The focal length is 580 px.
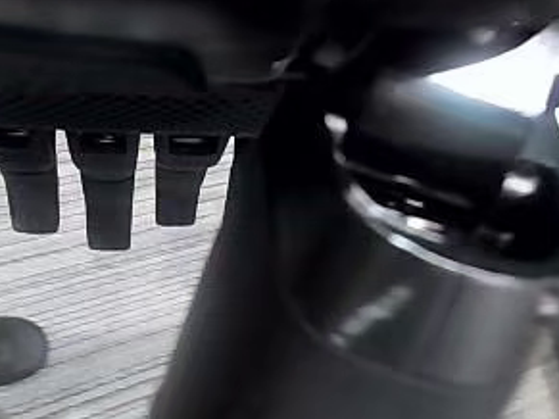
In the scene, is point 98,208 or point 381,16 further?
point 98,208

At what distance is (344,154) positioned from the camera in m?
0.07

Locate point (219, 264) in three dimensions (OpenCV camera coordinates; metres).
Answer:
(-0.008, 0.008, 0.081)

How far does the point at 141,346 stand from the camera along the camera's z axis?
0.63m

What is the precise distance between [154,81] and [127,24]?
0.48 inches

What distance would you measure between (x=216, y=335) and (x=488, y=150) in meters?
0.04

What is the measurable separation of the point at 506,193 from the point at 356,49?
0.085ft

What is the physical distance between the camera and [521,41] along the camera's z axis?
7.1 centimetres

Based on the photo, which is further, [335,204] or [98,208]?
[98,208]

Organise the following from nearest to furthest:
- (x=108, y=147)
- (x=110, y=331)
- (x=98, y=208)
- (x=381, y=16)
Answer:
(x=381, y=16), (x=108, y=147), (x=98, y=208), (x=110, y=331)

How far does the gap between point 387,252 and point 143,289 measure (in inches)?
23.81

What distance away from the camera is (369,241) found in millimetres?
68

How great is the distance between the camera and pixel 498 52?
71 mm

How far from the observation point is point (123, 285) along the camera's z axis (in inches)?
24.83

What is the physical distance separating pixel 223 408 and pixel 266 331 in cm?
1.5

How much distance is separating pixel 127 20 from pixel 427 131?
1.46 inches

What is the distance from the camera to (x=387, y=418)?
0.253ft

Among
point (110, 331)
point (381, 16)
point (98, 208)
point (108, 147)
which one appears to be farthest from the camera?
point (110, 331)

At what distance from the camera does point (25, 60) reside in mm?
61

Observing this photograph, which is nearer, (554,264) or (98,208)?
(554,264)

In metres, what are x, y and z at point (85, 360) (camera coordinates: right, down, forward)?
(-0.209, 0.164, 0.597)

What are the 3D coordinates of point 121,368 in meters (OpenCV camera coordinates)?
(-0.174, 0.176, 0.618)

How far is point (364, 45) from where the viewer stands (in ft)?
0.22
